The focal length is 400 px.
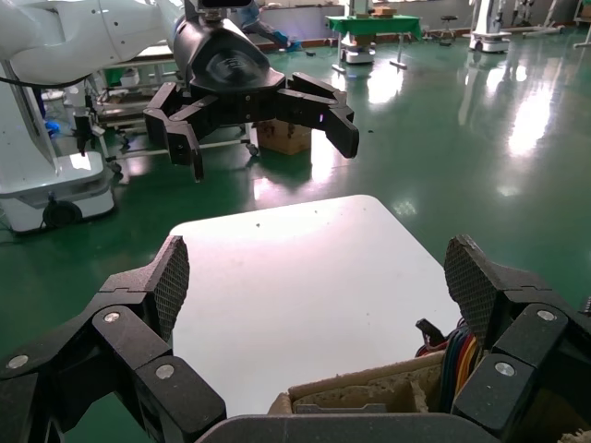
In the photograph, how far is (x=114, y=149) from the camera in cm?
293.8

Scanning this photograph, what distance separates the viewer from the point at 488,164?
8.750 ft

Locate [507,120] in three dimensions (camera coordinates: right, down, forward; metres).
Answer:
(1.727, -0.825, 3.304)

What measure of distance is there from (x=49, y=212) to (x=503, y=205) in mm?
2430

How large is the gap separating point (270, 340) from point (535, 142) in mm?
2994

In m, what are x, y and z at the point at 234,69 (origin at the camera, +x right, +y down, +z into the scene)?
(-0.050, -0.124, 0.329)

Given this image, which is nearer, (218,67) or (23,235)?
(218,67)

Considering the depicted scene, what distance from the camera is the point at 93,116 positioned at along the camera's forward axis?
2.02m

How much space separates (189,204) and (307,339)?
180.2 centimetres

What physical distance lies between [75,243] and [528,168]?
8.956 feet

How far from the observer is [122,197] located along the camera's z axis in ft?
7.88

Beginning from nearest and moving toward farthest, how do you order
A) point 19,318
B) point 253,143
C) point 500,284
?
point 500,284 → point 19,318 → point 253,143

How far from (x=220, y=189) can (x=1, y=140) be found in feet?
3.67

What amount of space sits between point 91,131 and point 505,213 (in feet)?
7.19

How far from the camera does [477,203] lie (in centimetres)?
226.8

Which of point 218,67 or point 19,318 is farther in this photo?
point 19,318

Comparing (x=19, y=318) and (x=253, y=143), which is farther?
(x=253, y=143)

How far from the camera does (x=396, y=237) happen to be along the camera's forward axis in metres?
0.91

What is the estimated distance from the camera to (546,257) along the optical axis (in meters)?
1.88

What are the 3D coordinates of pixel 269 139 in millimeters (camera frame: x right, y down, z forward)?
(-200, -613, 3031)

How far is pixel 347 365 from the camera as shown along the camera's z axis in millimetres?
626

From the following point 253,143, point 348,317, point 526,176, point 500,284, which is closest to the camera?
point 500,284

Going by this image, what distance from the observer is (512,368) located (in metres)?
0.08
